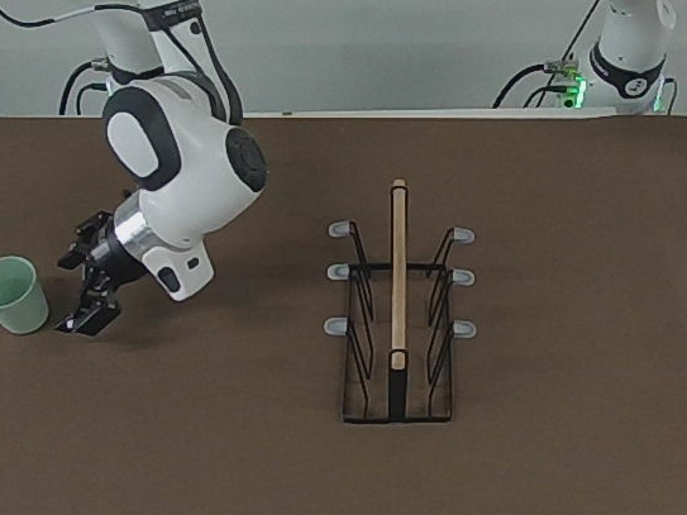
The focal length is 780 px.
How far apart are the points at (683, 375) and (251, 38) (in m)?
1.32
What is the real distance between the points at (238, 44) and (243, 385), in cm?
114.8
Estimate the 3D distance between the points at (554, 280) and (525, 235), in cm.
8.4
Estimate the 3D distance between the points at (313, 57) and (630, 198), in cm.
103.3
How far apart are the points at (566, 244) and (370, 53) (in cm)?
99.7
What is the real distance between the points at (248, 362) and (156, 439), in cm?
14.4
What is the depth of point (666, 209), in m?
1.14
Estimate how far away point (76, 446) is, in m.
0.92
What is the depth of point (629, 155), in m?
1.21
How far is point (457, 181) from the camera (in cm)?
117.2
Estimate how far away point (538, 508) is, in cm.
88.6
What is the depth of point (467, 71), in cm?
196.3
